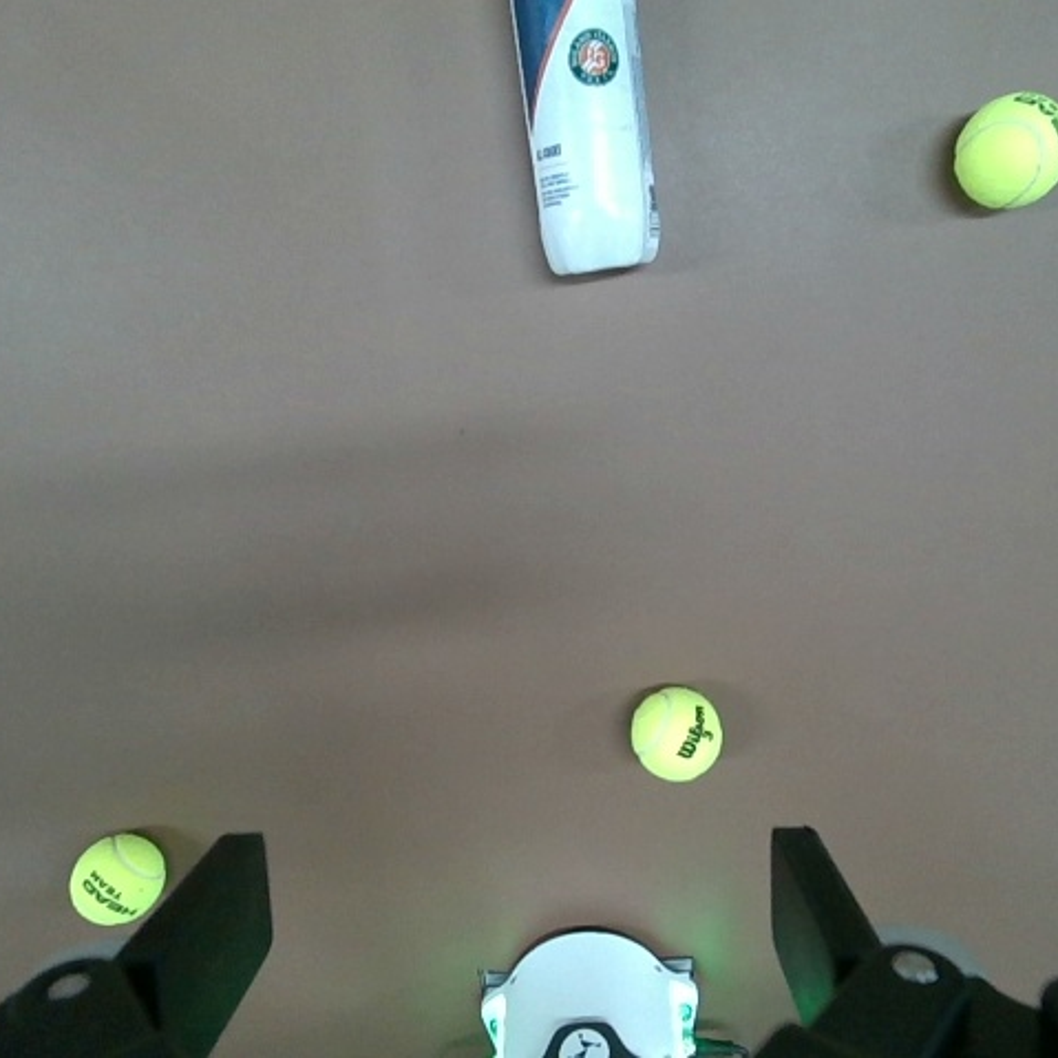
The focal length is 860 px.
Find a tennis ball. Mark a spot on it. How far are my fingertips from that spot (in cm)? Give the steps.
Where the fingertips would meet: at (520, 842), depth ≈ 16.4 cm
Tennis ball: at (1017, 142), depth ≈ 51.3 cm
Ahead = object depth − fingertip depth = 51.3 − 16.4 = 34.9 cm
Right of the fingertips ≈ 27.7 cm
Down from the fingertips ≈ -29.5 cm
Distance = √(ahead² + right² + down²) = √(34.9² + 27.7² + (-29.5)²) = 53.4 cm
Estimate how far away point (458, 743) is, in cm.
68.7
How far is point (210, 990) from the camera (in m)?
0.126
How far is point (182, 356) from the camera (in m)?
0.602
